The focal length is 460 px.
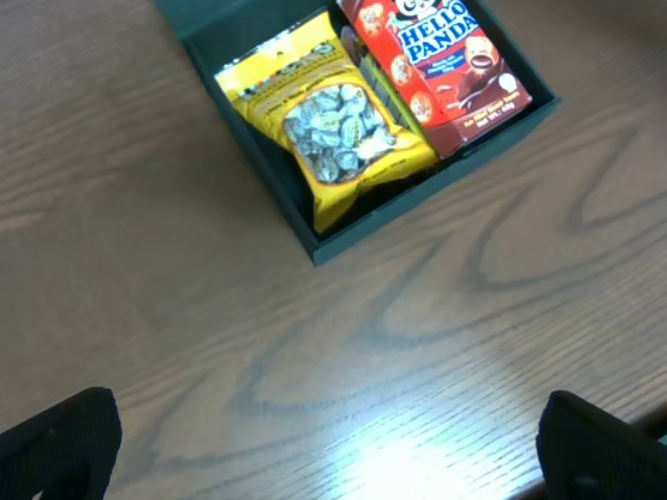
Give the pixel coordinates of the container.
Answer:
[335,252]

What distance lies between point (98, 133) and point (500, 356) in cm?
38.3

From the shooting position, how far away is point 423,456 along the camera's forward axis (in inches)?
13.80

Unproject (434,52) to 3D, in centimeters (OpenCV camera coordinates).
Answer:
(6.9, -13.6, 31.7)

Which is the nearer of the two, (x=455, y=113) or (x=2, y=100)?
(x=455, y=113)

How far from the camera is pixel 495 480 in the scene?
0.348 meters

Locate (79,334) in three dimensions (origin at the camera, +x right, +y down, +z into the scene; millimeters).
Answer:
(-204, 68, 362)

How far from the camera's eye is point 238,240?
0.376m

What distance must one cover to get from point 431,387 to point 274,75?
279 millimetres

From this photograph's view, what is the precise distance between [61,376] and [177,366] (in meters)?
0.093

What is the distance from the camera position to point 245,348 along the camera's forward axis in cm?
36.2

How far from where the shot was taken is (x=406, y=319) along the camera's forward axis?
0.367 metres

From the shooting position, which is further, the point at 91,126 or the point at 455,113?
the point at 91,126

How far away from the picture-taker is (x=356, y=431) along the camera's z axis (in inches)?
13.89

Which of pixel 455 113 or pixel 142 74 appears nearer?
pixel 455 113

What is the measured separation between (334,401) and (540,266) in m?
0.199

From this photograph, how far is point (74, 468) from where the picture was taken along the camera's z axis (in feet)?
0.262

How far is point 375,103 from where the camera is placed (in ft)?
1.173
